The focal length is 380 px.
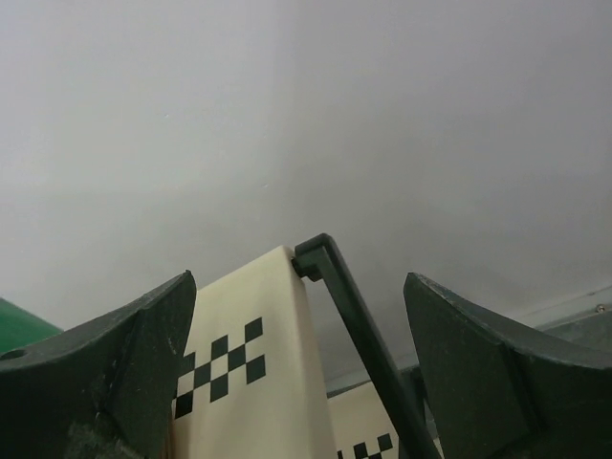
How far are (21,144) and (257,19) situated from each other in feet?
0.83

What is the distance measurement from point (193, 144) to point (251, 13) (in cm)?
12.8

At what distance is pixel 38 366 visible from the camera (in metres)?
0.06

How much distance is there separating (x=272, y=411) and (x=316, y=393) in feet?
0.07

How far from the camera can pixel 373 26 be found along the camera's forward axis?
0.30m

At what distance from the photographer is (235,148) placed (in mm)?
363

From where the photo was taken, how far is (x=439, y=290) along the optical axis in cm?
12.1

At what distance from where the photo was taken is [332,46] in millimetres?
305

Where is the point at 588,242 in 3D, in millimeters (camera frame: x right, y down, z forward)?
(360, 15, 467)

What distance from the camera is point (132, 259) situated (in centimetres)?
45.4

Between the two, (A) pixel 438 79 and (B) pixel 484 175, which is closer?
(A) pixel 438 79

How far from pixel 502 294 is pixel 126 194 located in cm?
50.6

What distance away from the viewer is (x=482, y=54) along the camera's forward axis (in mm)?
314

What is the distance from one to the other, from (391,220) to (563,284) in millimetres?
295

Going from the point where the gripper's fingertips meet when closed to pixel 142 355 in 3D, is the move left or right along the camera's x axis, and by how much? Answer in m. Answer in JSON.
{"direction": "left", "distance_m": 0.042}

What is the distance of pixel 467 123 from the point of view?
0.35 meters

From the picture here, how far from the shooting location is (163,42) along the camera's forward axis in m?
0.30

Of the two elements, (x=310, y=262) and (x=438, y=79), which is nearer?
(x=310, y=262)

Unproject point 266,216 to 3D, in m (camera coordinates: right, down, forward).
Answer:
(-0.042, -0.015, 0.418)

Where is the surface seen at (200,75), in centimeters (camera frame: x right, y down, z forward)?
(-8.8, -13.2, 31.7)

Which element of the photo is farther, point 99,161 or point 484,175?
point 484,175

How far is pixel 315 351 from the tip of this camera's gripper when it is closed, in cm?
5.8

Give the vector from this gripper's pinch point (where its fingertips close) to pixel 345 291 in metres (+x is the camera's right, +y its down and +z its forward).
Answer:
(0.026, 0.015, 0.071)

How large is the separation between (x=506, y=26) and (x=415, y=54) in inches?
2.90

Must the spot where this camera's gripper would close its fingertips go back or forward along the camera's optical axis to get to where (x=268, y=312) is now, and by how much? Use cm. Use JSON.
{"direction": "forward", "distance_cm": 6.1}

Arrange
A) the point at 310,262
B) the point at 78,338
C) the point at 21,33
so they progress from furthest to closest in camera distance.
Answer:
the point at 21,33, the point at 310,262, the point at 78,338

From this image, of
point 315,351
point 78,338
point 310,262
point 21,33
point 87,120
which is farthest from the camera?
point 87,120
